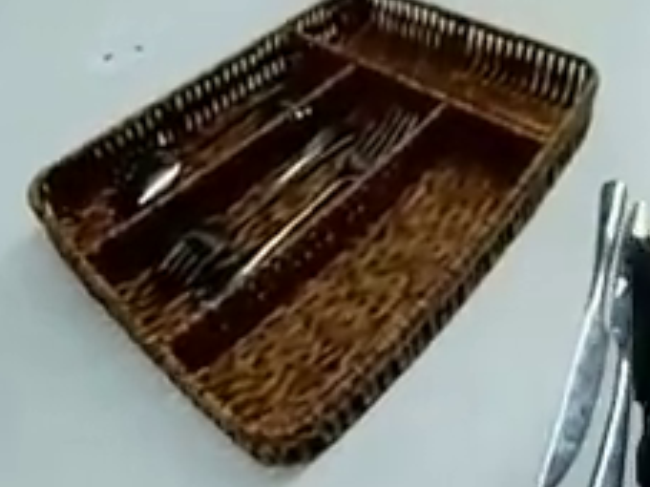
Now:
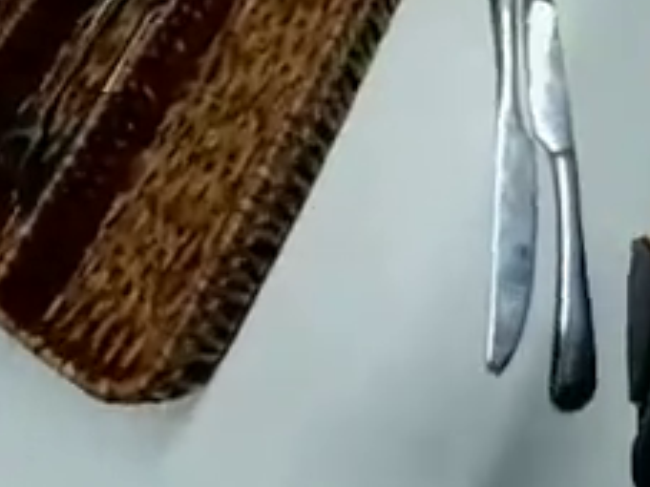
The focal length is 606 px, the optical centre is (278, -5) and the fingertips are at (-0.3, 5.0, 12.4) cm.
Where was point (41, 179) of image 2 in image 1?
[220, 277]
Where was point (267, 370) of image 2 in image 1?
[369, 458]
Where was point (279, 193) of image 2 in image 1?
[414, 332]
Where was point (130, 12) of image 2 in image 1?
[320, 175]
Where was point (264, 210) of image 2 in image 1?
[400, 342]
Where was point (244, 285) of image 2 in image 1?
[372, 390]
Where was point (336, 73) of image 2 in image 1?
[476, 259]
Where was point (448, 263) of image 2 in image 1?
[527, 409]
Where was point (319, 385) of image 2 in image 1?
[408, 477]
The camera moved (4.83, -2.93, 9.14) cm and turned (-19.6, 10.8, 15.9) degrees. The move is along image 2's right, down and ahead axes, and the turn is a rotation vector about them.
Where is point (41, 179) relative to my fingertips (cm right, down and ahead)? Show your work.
Same point in image 1: (220, 277)
Lens distortion: too large to triangulate
Depth ≈ 28.8 cm
Right of the camera ≈ -12.3 cm
Down from the camera ≈ 9.5 cm
Offset = (right, down, depth) − fingertips = (-12.3, 9.5, 28.8) − (-0.3, 5.0, 12.4) = (-12.0, 4.5, 16.4) cm
Between the fingers? no
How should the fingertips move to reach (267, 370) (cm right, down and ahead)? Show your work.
Same point in image 1: (369, 458)
Lens distortion: too large to triangulate
Depth ≈ 21.6 cm
Right of the camera ≈ -0.5 cm
Down from the camera ≈ 15.5 cm
Offset = (right, down, depth) − fingertips = (-0.5, 15.5, 21.6) − (-0.3, 5.0, 12.4) = (-0.2, 10.5, 9.2) cm
Between the fingers? no
